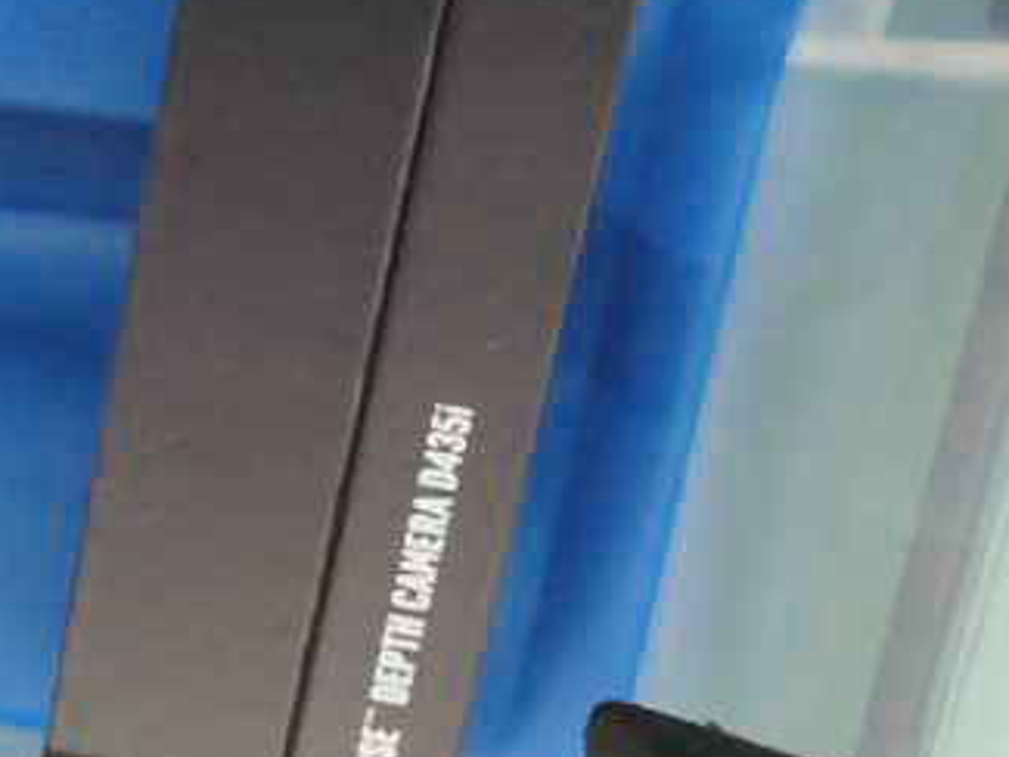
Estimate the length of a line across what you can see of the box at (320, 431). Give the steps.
Real size ~ 5.1 cm
Endpoints: (114, 387), (526, 476)
Size in pixels = sqrt((526 - 114)**2 + (476 - 387)**2) = 422 px
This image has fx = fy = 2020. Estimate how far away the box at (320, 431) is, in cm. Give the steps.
Depth = focal length * real size / size in pixels = 2020 * 5.1 / 422 = 24.4 cm
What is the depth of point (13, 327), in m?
0.330
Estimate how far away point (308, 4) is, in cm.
23.0
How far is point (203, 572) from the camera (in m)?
0.249
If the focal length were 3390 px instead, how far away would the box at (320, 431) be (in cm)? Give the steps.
Depth = focal length * real size / size in pixels = 3390 * 5.1 / 422 = 41.0 cm
